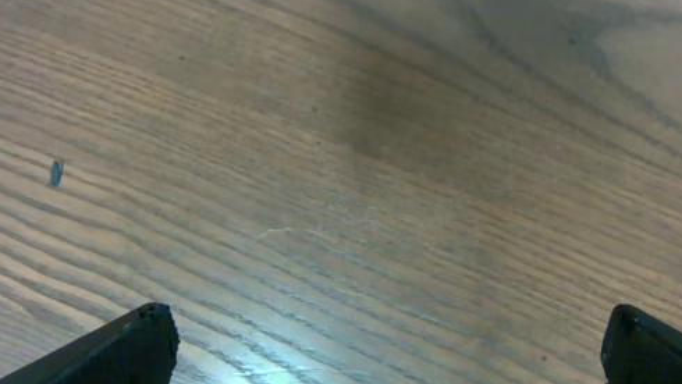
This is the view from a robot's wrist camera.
The surface at (146, 372) — depth? (in inches)
Answer:
~3.7 inches.
What's the length of the vector from the surface at (408, 292) to the surface at (305, 340)? (in inches)
Answer:
~2.3 inches.
Tell me the distance from the viewpoint to the surface at (305, 340). (in inches)
Answer:
~9.6 inches.
Q: distance between the surface at (212, 238) and the surface at (292, 345)? (in inches)
Answer:
~2.8 inches.
Checking: how far is the surface at (292, 345) from my camera right now? (in inches)
Answer:
~9.6 inches.
Let me check the distance from the surface at (621, 272) to the surface at (146, 372). (in inches)
Answer:
~9.2 inches.
From this vantage point, how far off is the surface at (621, 272)? (in inches)
Answer:
~9.2 inches.
